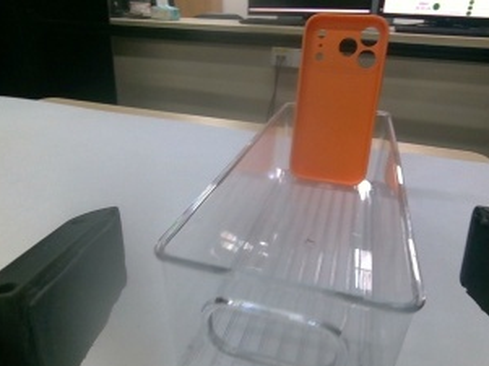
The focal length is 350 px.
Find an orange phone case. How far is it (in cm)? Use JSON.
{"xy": [337, 96], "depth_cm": 32.9}
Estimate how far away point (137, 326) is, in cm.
19.6
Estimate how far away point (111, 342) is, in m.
0.186
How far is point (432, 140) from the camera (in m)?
1.480
